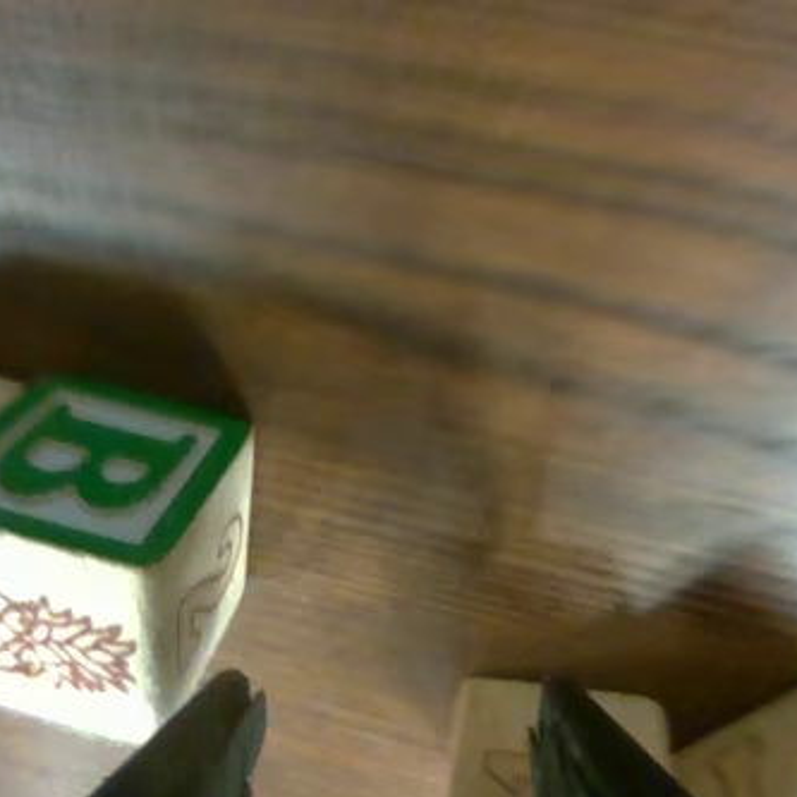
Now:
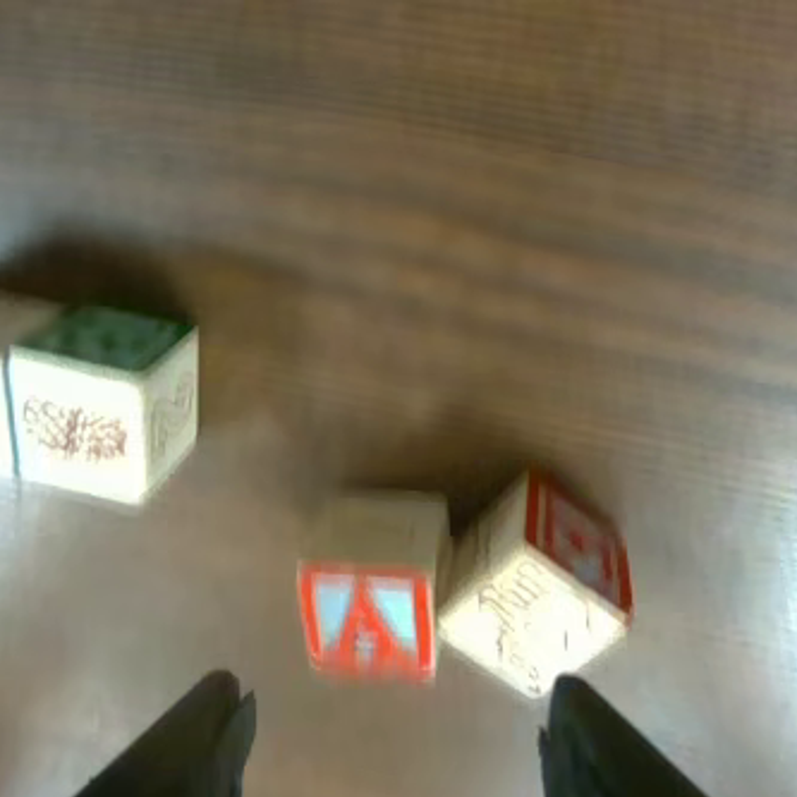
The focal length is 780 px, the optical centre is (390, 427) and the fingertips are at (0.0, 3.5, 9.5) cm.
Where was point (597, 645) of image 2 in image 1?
out of view
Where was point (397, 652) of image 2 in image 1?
out of view
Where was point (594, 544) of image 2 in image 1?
out of view
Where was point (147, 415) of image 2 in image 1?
[165, 620]
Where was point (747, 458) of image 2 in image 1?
out of view
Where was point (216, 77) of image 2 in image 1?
out of view
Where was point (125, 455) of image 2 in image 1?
[127, 689]
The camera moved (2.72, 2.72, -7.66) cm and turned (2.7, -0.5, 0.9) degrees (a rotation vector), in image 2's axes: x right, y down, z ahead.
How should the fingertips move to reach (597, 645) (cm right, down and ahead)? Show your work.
In image 1: out of view, so can't triangulate
Depth ≈ 16.0 cm
Right of the camera = (x - centre x) · depth / focal length = (597 - 390) · 16.0 / 780 = 4.2 cm
Down from the camera = (y - centre y) · depth / focal length = (645 - 427) · 16.0 / 780 = 4.5 cm
From the fingertips = (right, down, depth) - fingertips = (4.2, 4.5, 16.0) - (0.0, 3.5, 9.5) = (4.2, 1.0, 6.5) cm
Between the fingers? no
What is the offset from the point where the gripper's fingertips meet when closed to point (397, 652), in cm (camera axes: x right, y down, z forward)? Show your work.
In image 1: out of view, so can't triangulate
Depth ≈ 17.2 cm
Right of the camera = (x - centre x) · depth / focal length = (397 - 390) · 17.2 / 780 = 0.2 cm
Down from the camera = (y - centre y) · depth / focal length = (652 - 427) · 17.2 / 780 = 5.0 cm
From the fingertips = (right, down, depth) - fingertips = (0.2, 5.0, 17.2) - (0.0, 3.5, 9.5) = (0.2, 1.5, 7.7) cm
Between the fingers? no
